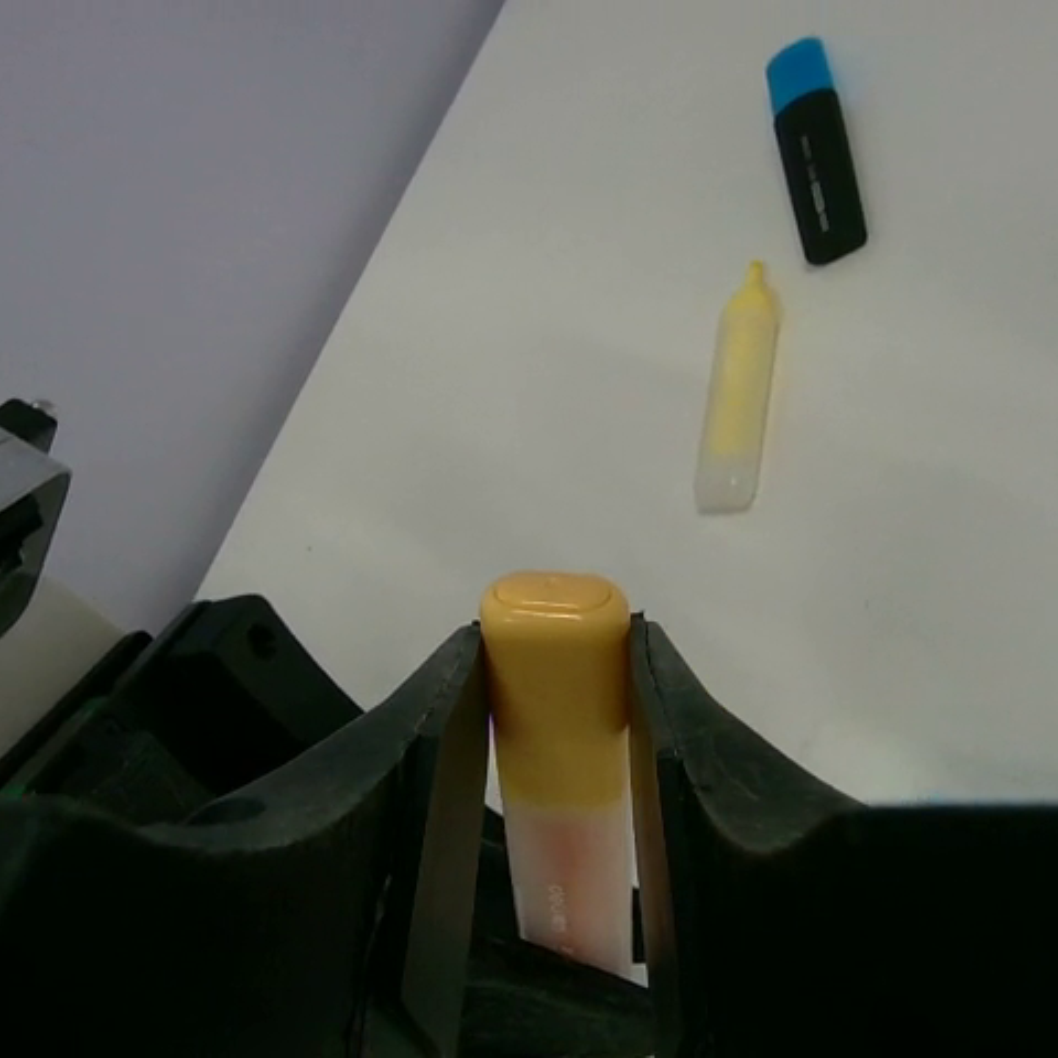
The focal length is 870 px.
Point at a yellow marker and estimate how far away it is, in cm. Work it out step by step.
Position in the image: (735, 417)
Edges: (710, 385), (767, 392)
Span in the image = √((767 − 710)² + (392 − 385)²) = 57 px
True span ≈ 2.2 cm
Depth = focal length × true span / span in the image = 870 × 2.2 / 57 = 33.6 cm
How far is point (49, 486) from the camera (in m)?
0.141
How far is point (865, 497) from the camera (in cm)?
28.8
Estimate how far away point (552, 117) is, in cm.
47.7
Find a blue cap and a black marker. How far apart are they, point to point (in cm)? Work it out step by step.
Blue cap: pixel (799, 71), depth ≈ 34.8 cm
Black marker: pixel (810, 122), depth ≈ 33.6 cm
Gap across the image ≈ 2.6 cm
Depth gap = 34.8 − 33.6 = 1.2 cm
Total distance = √(gap across the image² + depth gap²) = √(2.6² + 1.2²) = 2.9 cm
